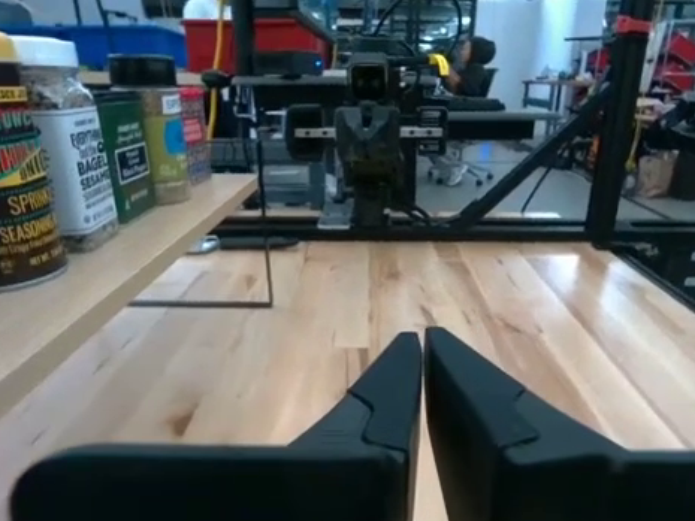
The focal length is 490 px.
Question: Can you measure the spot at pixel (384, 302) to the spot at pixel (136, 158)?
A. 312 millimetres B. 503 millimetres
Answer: A

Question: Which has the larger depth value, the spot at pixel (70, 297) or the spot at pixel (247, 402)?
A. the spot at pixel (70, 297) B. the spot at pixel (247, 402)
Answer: B

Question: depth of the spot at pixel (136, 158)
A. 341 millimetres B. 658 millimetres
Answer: A

